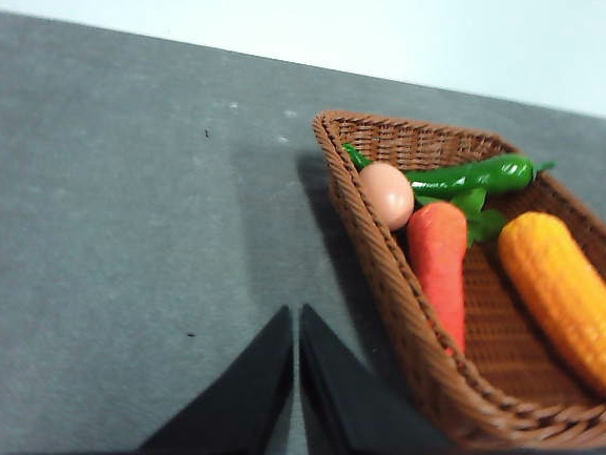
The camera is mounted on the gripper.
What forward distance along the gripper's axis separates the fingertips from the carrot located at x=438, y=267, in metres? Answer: 0.162 metres
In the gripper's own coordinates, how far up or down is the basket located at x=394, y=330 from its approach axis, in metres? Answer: down 0.087 metres
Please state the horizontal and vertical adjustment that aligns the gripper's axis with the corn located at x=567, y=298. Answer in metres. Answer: right 0.163 metres / down 0.085 metres
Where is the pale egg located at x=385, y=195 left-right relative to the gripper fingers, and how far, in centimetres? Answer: right 6.4 centimetres
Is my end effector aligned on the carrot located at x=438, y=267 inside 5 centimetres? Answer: nope
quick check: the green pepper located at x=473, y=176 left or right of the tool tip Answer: right
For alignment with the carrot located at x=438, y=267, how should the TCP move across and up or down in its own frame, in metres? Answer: right 0.088 metres / down 0.072 metres
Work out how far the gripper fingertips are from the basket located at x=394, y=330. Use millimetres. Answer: 155 millimetres
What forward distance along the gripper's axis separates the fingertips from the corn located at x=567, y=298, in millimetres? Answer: 147 millimetres
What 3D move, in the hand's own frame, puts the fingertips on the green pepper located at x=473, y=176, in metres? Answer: right 0.148 metres / down 0.049 metres / forward 0.281 metres
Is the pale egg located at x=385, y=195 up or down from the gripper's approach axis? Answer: down
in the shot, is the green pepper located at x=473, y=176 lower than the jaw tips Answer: nope
